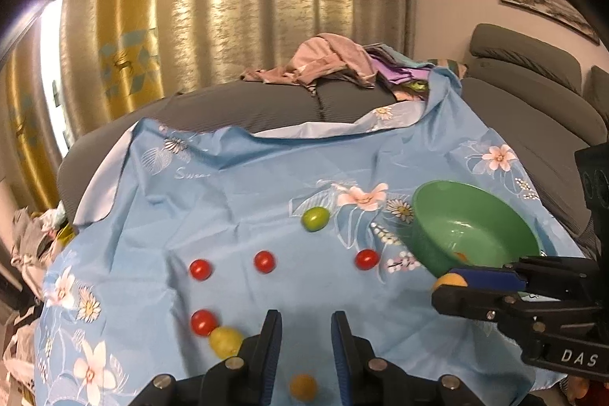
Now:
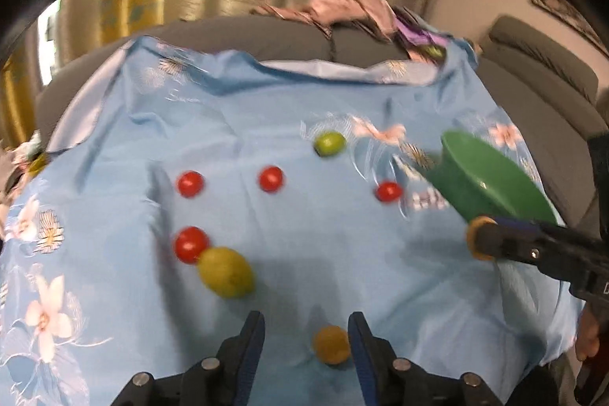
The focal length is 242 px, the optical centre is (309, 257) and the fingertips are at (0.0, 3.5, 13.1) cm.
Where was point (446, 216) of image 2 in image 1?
[416, 276]
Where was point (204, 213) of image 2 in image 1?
[213, 295]
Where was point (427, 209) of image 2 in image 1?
[400, 272]
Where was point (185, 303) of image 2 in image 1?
[201, 368]
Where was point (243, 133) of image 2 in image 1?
[240, 220]
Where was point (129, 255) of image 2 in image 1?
[156, 330]
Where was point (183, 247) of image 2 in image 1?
[198, 326]
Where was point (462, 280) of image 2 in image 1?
[431, 332]
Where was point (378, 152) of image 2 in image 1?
[359, 221]
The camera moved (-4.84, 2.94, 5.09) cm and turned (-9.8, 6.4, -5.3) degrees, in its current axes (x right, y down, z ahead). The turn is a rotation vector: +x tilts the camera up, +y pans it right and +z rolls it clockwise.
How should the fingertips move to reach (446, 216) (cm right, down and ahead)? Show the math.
Same point in image 1: (416, 276)
Lens distortion: too large to triangulate
Estimated depth ~ 22.3 cm
Right of the camera ~ 14.3 cm
Down from the camera ~ -4.3 cm
From the fingertips = (right, down, depth) - fingertips = (14.3, -4.3, 22.3) - (0.0, 3.5, 13.1) = (14.3, -7.8, 9.2) cm
Is that point where the fingertips would close? no
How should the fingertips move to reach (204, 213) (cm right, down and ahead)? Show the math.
Same point in image 1: (213, 295)
Lens distortion: too large to triangulate
Estimated depth ~ 22.0 cm
Right of the camera ~ -10.3 cm
Down from the camera ~ -4.3 cm
From the fingertips = (right, down, depth) - fingertips = (-10.3, -4.3, 22.0) - (0.0, 3.5, 13.1) = (-10.3, -7.8, 8.9) cm
Is that point where the fingertips would close? no
